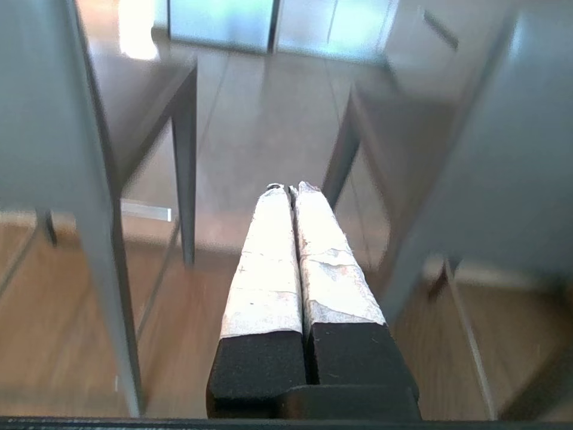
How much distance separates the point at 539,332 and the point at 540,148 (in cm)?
98.1

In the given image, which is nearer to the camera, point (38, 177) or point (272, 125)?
point (38, 177)

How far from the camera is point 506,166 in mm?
386

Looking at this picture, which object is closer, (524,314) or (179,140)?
(179,140)

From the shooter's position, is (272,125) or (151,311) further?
(272,125)

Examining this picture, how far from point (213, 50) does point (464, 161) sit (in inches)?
89.70

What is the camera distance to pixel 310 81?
7.327 feet

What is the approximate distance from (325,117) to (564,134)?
160.8cm

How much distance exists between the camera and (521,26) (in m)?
0.310

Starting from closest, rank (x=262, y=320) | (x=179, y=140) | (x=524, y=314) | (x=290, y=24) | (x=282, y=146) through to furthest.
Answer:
1. (x=262, y=320)
2. (x=179, y=140)
3. (x=524, y=314)
4. (x=282, y=146)
5. (x=290, y=24)

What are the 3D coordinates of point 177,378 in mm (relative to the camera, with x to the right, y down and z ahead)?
(-246, 368, 849)

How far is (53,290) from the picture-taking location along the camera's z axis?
3.069 feet

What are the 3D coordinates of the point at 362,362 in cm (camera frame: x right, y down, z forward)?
(1.5, 2.8, 7.6)

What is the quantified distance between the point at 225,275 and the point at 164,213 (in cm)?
30.9

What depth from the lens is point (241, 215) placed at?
1283 millimetres

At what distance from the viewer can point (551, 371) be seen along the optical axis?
2.162 feet

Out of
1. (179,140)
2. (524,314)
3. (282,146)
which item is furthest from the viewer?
(282,146)

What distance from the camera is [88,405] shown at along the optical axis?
0.766 metres

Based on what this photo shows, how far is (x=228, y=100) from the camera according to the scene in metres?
1.896

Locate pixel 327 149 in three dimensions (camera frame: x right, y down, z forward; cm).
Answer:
(17.5, -28.2, 170.2)

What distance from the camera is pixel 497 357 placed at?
104.7 cm

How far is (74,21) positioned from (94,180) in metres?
0.144

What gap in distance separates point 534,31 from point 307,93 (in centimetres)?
186.5
